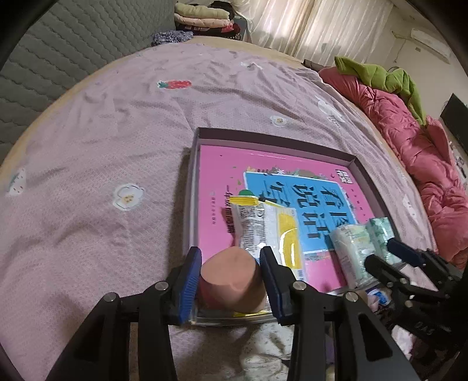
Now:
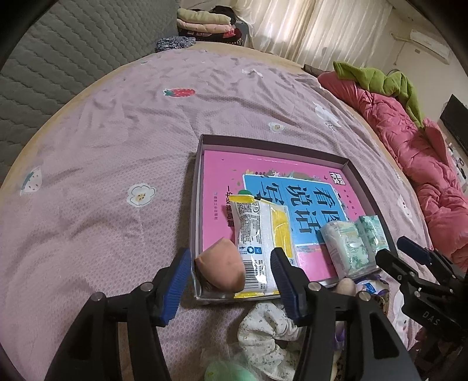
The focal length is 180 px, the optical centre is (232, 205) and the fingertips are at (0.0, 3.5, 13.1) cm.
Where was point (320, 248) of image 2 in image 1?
[330, 255]
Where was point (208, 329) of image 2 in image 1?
[206, 353]
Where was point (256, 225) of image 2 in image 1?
[260, 232]
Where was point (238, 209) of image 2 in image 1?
[240, 213]
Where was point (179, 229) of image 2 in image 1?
[171, 236]
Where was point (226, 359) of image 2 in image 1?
out of view
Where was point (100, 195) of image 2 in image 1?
[85, 197]
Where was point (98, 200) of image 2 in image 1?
[83, 202]
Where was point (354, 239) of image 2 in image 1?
[366, 245]
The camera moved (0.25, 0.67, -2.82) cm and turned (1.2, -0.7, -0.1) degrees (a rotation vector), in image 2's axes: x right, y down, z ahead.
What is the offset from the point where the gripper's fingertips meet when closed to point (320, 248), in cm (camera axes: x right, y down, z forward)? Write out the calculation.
In image 1: (330, 255)
Lens distortion: too large to triangulate
Depth by eye: about 20.9 cm
Right of the camera: about 11.5 cm
Down from the camera: about 5.6 cm
Offset = (right, down, depth) - fingertips = (11.5, 5.6, 20.9) - (0.0, 3.5, 13.1) = (11.5, 2.1, 7.8) cm
Between the fingers? no
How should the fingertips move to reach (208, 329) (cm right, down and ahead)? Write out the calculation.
In image 1: (206, 353)
Lens distortion: too large to triangulate
Depth by eye: about 13.5 cm
Right of the camera: about -2.1 cm
Down from the camera: about 11.3 cm
Offset = (right, down, depth) - fingertips = (-2.1, 11.3, 13.5) - (0.0, 3.5, 13.1) = (-2.1, 7.8, 0.4) cm
Between the fingers? no
